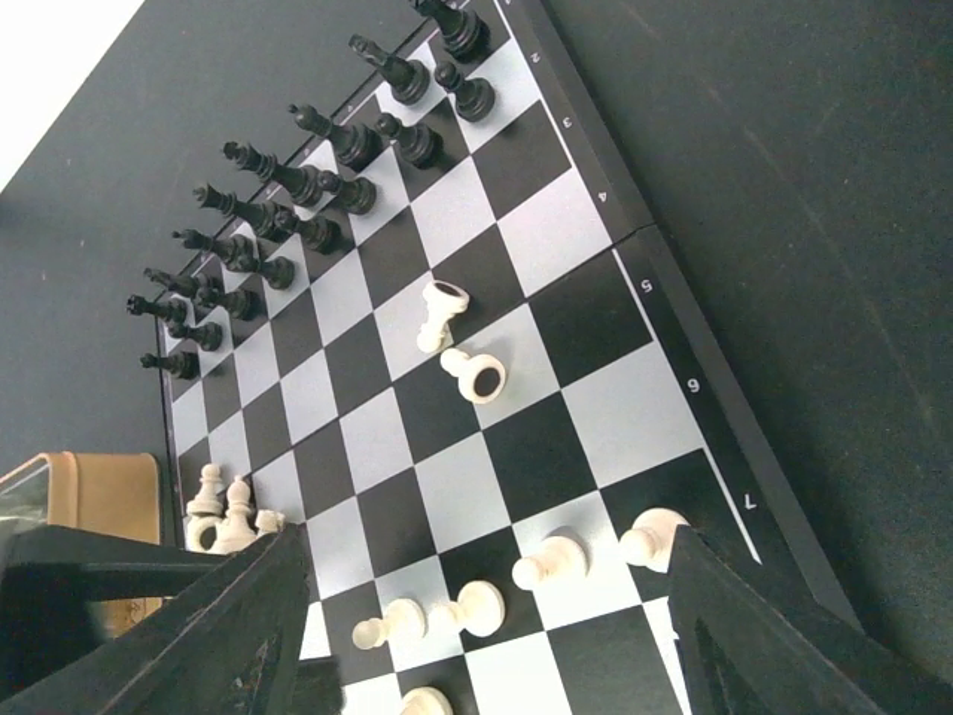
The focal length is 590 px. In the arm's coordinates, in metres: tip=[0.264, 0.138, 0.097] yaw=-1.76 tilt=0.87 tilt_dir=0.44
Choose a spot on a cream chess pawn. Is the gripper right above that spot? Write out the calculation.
Cream chess pawn: at (646, 544)
Going straight down, the gripper lands at: (617, 537)
Error right in the image ≈ 0.006 m
Error up in the image ≈ -0.001 m
Image right, in the arm's axes = (cos(yaw), sin(yaw)) = (cos(-1.76), sin(-1.76)) = (-0.188, -0.982)
Image up, in the arm's axes = (-sin(yaw), cos(yaw)) = (0.982, -0.188)
Move = error right × image right + error up × image up = 0.006 × (-0.188, -0.982) + (-0.001) × (0.982, -0.188) = (-0.002, -0.006) m
Target = tip + move = (0.264, 0.138) + (-0.002, -0.006) = (0.262, 0.132) m
Length of the move = √((-0.002)² + (-0.006)²) = 0.006 m
Lined up (within 0.02 m)? 0.006 < 0.02, so yes
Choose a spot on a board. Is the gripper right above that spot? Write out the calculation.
Board: at (414, 492)
Going straight down, the gripper lands at: (617, 537)
Error right in the image ≈ -0.083 m
Error up in the image ≈ 0.010 m
Image right, in the arm's axes = (cos(yaw), sin(yaw)) = (cos(-1.76), sin(-1.76)) = (-0.188, -0.982)
Image up, in the arm's axes = (-sin(yaw), cos(yaw)) = (0.982, -0.188)
Move = error right × image right + error up × image up = -0.083 × (-0.188, -0.982) + 0.010 × (0.982, -0.188) = (0.025, 0.080) m
Target = tip + move = (0.264, 0.138) + (0.025, 0.080) = (0.289, 0.218) m
Length of the move = √(0.025² + 0.080²) = 0.084 m
Lined up (within 0.02 m)? 0.084 ≥ 0.02, so no
